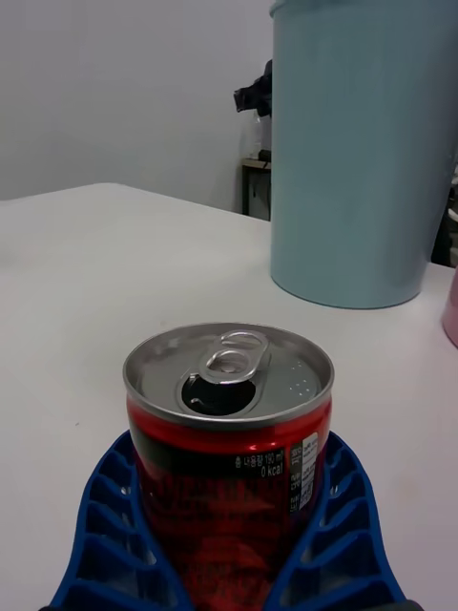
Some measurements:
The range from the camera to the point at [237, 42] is 1.574 m.
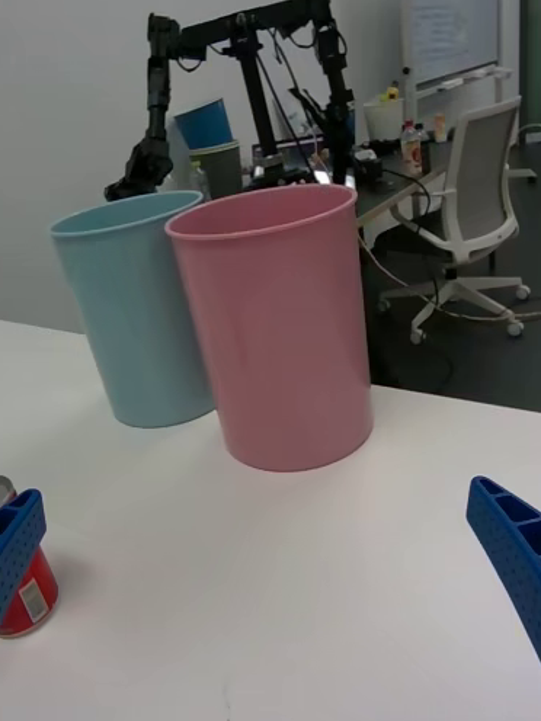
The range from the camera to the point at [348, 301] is 0.467 m.
